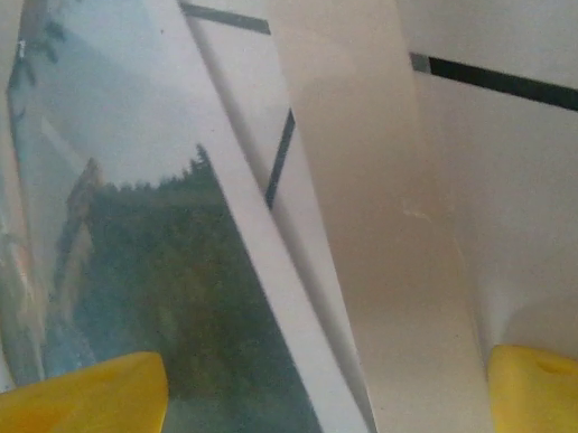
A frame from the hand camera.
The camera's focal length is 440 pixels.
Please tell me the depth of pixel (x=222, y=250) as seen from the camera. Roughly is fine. 0.15 m
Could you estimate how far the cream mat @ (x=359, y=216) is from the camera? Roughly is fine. 0.10 m
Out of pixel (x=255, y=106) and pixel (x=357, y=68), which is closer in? pixel (x=357, y=68)
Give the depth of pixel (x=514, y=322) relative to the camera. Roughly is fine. 0.09 m
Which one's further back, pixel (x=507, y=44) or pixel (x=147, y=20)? pixel (x=147, y=20)
